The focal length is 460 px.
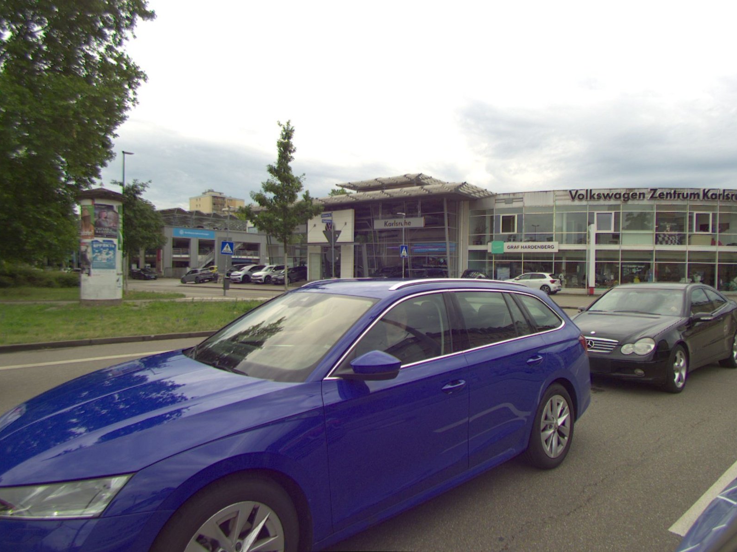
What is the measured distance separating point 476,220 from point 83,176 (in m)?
27.5

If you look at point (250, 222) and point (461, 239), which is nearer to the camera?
point (250, 222)

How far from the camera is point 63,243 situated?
74.9 ft

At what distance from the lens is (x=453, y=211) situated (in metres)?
37.3

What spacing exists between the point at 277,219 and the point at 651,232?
27633mm

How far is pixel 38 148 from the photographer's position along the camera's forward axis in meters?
19.4

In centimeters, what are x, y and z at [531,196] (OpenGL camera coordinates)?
(1214, 572, -3409)

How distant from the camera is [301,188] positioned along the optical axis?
1636cm

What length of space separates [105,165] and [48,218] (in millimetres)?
5328

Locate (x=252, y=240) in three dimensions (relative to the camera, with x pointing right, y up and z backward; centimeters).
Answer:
(-1985, 585, -7815)

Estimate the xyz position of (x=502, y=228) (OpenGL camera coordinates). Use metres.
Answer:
(11.73, 3.96, -40.12)

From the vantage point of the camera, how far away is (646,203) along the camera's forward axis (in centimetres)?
3263

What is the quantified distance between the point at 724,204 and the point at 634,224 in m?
5.69

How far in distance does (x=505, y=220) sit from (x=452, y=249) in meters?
6.22

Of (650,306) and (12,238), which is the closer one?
(650,306)

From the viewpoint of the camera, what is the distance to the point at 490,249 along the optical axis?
1391 inches

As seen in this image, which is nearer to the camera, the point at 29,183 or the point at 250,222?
the point at 250,222

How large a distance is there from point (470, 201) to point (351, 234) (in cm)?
1017

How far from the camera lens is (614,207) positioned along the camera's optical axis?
33410 millimetres

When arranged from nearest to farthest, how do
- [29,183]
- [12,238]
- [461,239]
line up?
[12,238] < [29,183] < [461,239]

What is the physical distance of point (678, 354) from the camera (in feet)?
19.4

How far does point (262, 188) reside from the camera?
55.6 feet

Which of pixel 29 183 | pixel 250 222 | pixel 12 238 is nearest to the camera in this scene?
pixel 250 222
